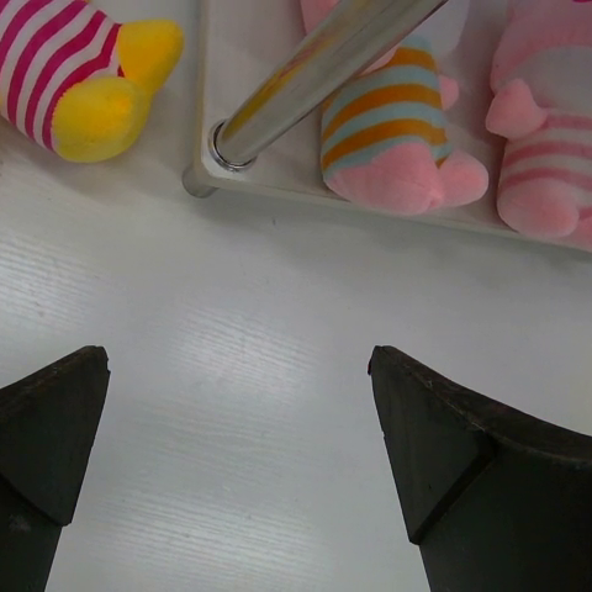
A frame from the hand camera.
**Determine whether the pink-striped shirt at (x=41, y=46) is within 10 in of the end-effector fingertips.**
Yes

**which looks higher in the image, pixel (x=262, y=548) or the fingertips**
The fingertips

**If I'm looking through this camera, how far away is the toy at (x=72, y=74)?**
9.3 in

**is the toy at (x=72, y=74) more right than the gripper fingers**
No

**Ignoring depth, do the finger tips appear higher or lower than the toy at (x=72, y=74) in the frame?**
Lower

